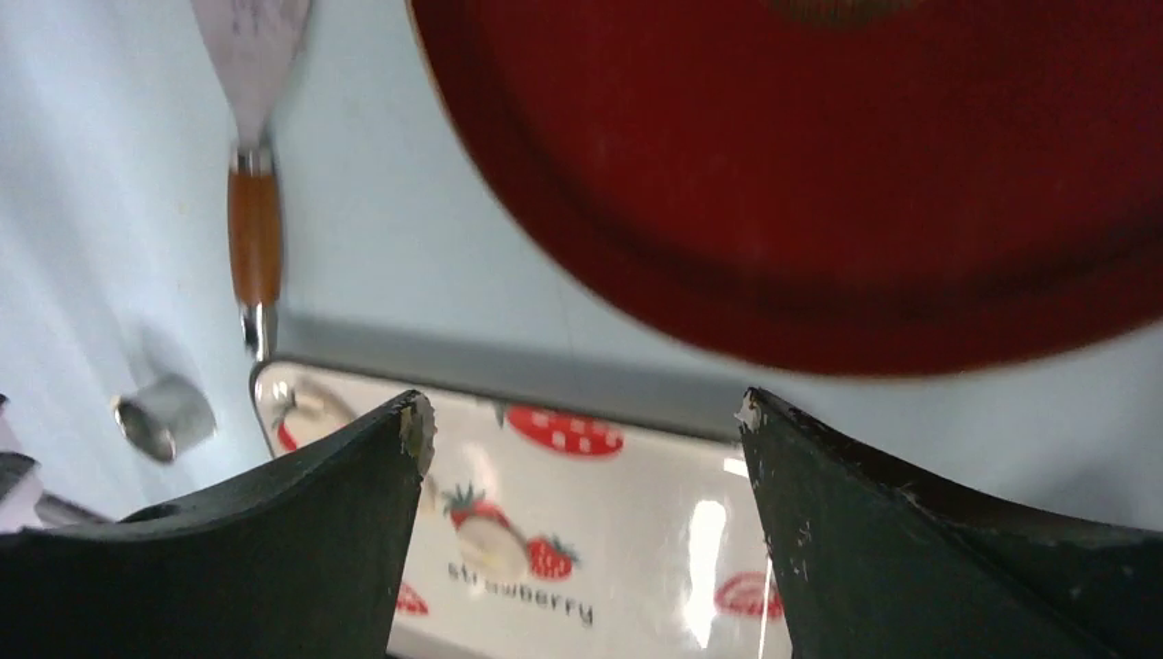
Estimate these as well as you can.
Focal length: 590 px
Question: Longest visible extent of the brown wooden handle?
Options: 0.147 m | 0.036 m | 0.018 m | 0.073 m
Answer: 0.073 m

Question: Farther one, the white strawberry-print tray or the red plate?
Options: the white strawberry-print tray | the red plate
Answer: the white strawberry-print tray

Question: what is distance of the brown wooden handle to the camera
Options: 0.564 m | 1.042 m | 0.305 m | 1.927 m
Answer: 0.305 m

